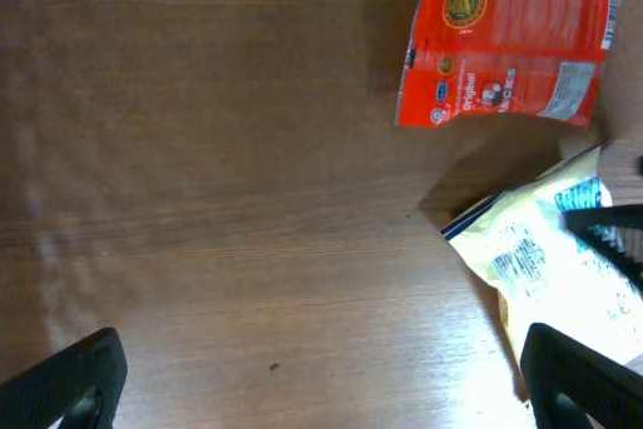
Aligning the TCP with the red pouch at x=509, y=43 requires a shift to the right.
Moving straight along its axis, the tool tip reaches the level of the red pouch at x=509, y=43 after 21.5 cm.
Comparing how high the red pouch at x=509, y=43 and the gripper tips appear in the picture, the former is higher.
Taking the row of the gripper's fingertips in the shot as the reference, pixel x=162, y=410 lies below it.
